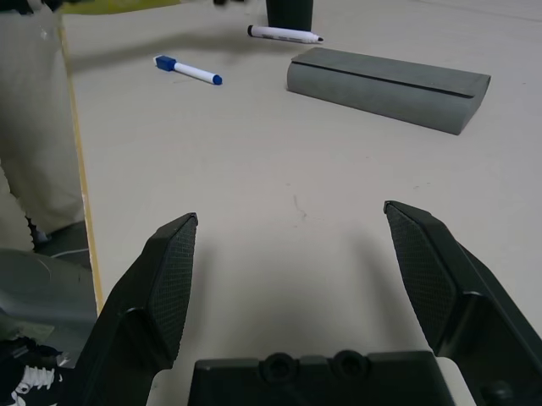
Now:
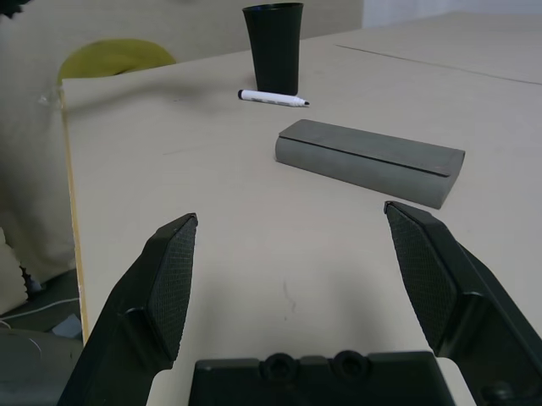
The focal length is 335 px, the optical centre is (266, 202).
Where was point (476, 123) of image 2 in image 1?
[501, 62]
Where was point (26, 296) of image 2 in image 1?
[32, 246]
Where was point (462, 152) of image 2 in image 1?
[488, 77]
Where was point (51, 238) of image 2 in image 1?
[55, 190]
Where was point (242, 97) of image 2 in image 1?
[252, 34]
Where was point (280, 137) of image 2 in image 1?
[293, 62]
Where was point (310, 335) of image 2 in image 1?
[322, 243]
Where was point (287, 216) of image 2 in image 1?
[299, 139]
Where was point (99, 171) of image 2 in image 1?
[103, 96]
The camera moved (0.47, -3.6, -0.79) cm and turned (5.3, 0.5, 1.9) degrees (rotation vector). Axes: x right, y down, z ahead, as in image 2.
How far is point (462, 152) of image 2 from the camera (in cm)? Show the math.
Match in image 1: (488, 77)
Lens distortion: small
With the camera's turn undone = (488, 77) rotated by (-5.3, -0.5, -1.9) degrees = (474, 105)
Disparity in y = 105 - 152 = -47 px
Pixels from centre = 105 - 202 = -97 px
Depth = (focal length × move down - pixels from centre × move ahead) / disparity = (335 × (-3.6) - (-97) × (-0.79)) / (-47) = (-1206 - 76.63) / (-47) = -1282.63 / (-47) = 27.3 cm
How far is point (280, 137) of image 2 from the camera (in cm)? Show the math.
Match in image 1: (293, 62)
Lens distortion: small
With the camera's turn undone = (293, 62) rotated by (-5.3, -0.5, -1.9) degrees = (285, 96)
Disparity in y = 96 - 137 = -41 px
Pixels from centre = 96 - 202 = -106 px
Depth = (focal length × move down - pixels from centre × move ahead) / disparity = (335 × (-3.6) - (-106) × (-0.79)) / (-41) = (-1206 - 83.74) / (-41) = -1289.74 / (-41) = 31.5 cm
